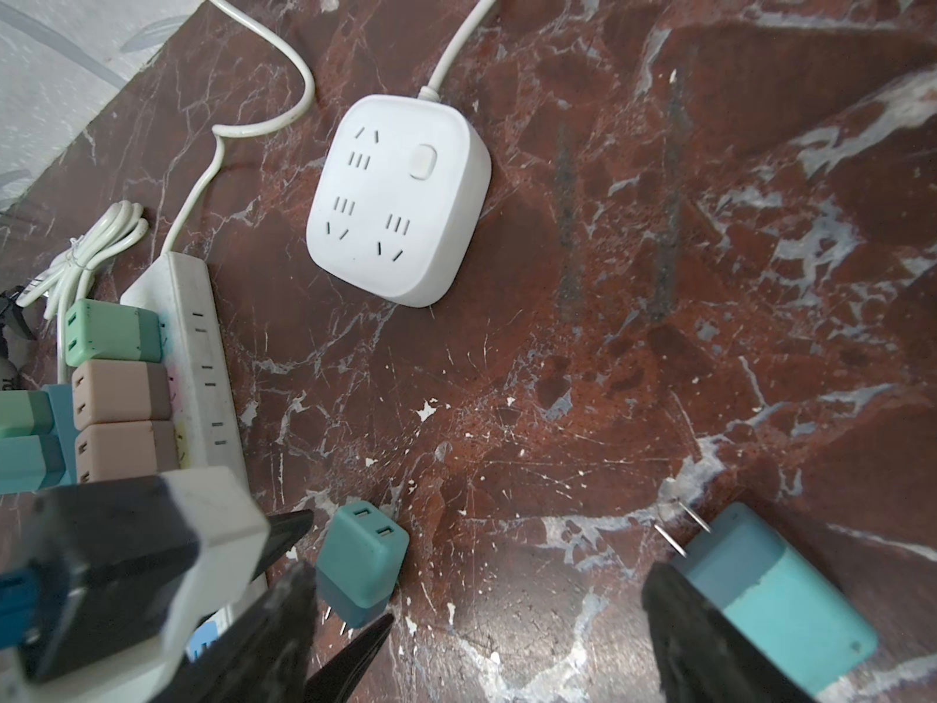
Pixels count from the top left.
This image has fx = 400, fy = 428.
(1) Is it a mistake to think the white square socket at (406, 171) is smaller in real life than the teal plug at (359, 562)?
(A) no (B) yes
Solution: B
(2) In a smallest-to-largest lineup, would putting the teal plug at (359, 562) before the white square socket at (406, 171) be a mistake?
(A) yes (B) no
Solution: B
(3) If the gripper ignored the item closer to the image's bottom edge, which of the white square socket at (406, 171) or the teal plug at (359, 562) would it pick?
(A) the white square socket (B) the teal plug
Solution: A
